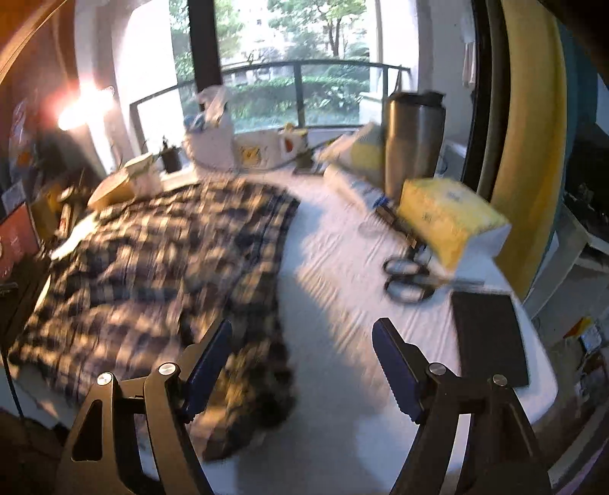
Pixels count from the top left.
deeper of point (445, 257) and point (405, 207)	point (405, 207)
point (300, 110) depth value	67.3 inches
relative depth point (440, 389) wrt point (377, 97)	-63.8 inches
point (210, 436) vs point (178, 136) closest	point (210, 436)
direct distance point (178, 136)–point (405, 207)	88.9 inches
